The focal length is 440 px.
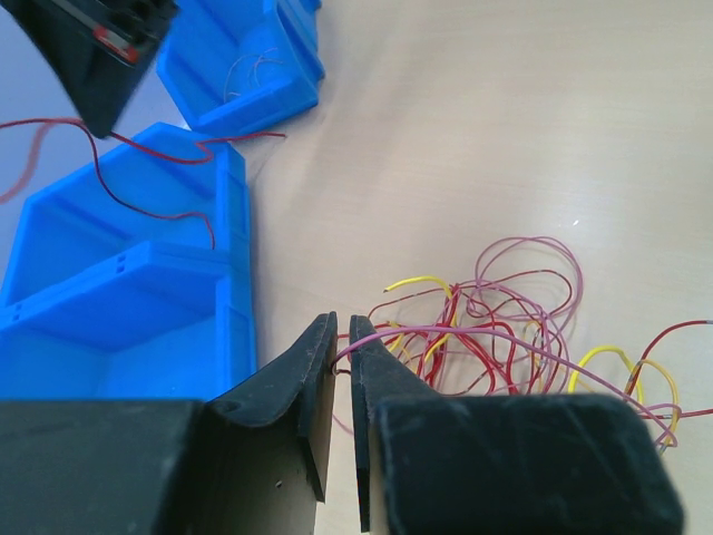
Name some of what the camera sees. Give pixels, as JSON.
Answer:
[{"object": "pink strand", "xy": [469, 331]}]

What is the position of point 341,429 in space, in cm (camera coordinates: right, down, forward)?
(-1.4, 12.2, 34.1)

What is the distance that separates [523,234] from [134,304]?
1.134ft

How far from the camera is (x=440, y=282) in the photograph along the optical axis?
348 millimetres

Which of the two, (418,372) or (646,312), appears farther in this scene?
(646,312)

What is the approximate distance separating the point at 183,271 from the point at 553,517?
371 millimetres

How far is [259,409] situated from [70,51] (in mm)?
263

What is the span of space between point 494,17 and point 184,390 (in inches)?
19.10

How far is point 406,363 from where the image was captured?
0.097 m

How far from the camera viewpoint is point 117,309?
401 mm

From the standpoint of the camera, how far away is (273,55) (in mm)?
575

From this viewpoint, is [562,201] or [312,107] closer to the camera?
[562,201]

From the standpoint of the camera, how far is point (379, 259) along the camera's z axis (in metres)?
0.387

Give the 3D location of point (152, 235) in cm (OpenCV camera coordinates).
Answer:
(-25.7, -4.7, 53.6)

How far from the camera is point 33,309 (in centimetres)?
39.0

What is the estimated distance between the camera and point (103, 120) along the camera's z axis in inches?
10.63

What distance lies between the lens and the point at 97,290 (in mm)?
369

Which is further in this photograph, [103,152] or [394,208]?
[103,152]
